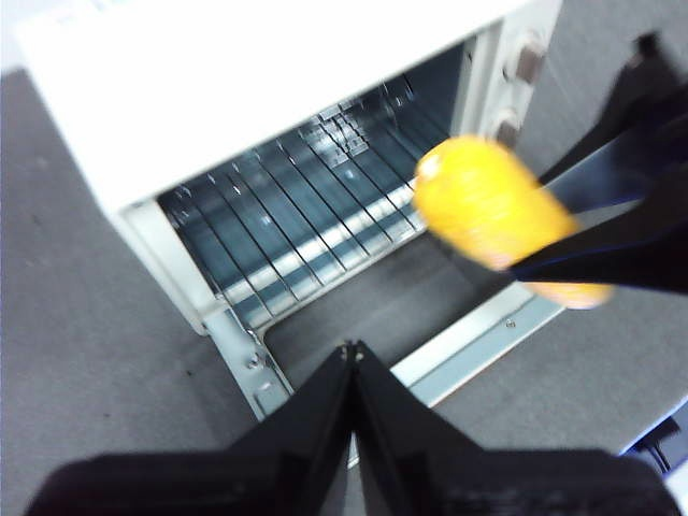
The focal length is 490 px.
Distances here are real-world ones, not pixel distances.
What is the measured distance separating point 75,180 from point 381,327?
38.5 centimetres

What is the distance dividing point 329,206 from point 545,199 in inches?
10.56

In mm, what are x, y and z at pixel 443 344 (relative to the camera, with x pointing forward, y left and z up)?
(386, -72, -68)

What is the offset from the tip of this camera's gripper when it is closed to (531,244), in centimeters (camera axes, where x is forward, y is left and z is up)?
(8.0, -7.3, 3.6)

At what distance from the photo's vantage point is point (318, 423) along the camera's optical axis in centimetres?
8.7

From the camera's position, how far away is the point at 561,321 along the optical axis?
43.5 centimetres

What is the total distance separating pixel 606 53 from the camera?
0.619 m

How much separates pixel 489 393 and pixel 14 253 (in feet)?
1.588

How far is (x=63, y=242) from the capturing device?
1.661ft

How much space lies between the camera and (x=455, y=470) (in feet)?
0.177

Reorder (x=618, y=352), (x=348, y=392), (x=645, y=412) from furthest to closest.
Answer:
(x=618, y=352) > (x=645, y=412) > (x=348, y=392)

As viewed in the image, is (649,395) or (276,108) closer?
(276,108)

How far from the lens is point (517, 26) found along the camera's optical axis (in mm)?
356

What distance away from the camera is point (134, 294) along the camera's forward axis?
1.541ft

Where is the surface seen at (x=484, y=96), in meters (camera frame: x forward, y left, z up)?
(0.403, -0.109, 0.134)

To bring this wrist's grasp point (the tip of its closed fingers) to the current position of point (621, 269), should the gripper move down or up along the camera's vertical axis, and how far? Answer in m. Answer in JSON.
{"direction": "up", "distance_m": 0.026}

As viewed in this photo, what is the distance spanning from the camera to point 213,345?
44.0 cm

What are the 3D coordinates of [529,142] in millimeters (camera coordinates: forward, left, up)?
(546, -198, 130)

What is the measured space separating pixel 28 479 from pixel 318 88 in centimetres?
37.5

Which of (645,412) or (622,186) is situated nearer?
(622,186)

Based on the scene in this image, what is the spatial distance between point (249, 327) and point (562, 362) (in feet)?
0.895

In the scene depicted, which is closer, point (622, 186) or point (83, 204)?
point (622, 186)

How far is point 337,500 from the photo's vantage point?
0.326 feet

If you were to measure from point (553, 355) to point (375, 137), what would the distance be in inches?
10.76

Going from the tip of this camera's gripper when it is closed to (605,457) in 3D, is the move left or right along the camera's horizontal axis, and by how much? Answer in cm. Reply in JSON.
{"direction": "right", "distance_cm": 2.8}

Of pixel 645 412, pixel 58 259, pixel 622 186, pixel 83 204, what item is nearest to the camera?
pixel 622 186

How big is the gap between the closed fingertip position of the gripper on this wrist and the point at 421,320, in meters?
0.327
